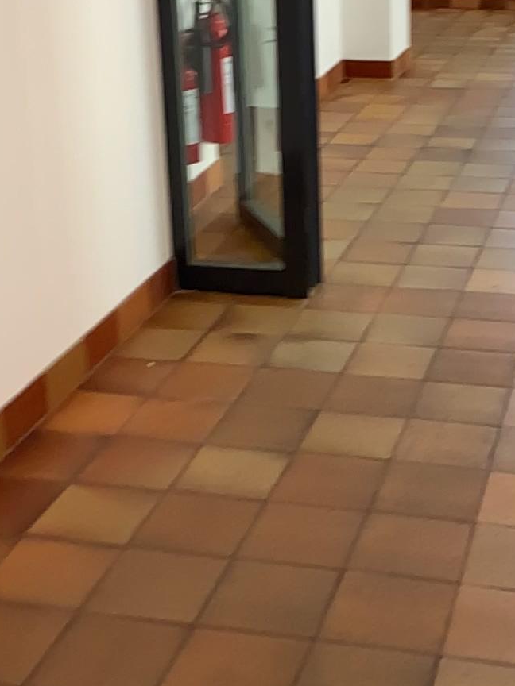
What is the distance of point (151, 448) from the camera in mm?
3429

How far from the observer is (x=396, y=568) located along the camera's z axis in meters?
2.83

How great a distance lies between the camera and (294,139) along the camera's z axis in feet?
13.8

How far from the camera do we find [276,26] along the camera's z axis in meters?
4.02

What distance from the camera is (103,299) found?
13.6ft

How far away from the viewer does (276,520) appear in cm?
305

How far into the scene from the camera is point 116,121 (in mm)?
4063

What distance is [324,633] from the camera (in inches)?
104

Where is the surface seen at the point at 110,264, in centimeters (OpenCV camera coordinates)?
(-48, -26, 415)

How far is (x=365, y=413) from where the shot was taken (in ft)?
11.7
